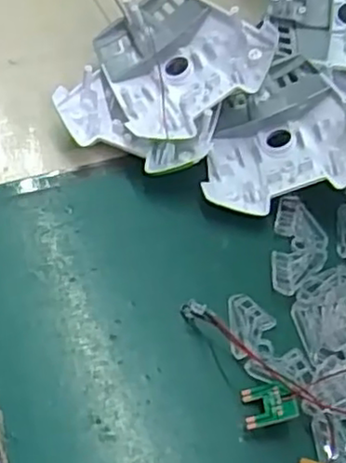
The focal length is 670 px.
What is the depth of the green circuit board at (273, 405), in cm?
33.6
